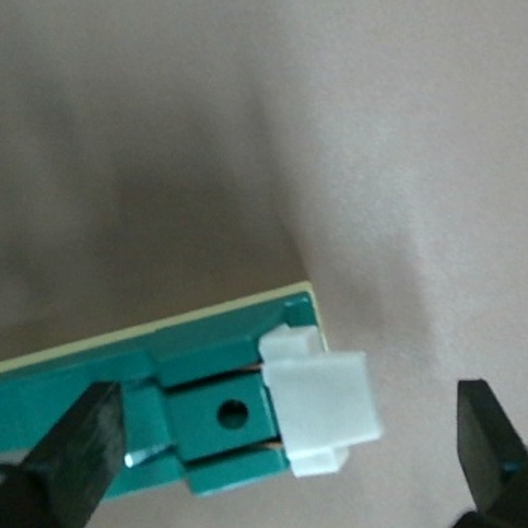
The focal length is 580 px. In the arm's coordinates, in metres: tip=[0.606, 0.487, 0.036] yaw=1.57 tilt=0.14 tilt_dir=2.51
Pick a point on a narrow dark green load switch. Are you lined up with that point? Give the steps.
Narrow dark green load switch: at (239, 397)
Going straight down, the gripper lands at: (290, 401)
Gap right in the picture ≈ -0.014 m
Gap up in the picture ≈ 0.003 m
Picture right, in the arm's axes = (cos(yaw), sin(yaw)) = (cos(1.57), sin(1.57)) = (0.001, 1.000)
Picture up, in the arm's axes = (-sin(yaw), cos(yaw)) = (-1.000, 0.001)
Move = gap right * picture right + gap up * picture up = -0.014 * (0.001, 1.000) + 0.003 * (-1.000, 0.001) = (-0.003, -0.014) m
New position = tip + move = (0.606, 0.487) + (-0.003, -0.014) = (0.603, 0.473) m
Length of the move = sqrt((-0.003)^2 + (-0.014)^2) = 0.014 m
Lined up (within 0.02 m)? 0.014 < 0.02, so yes
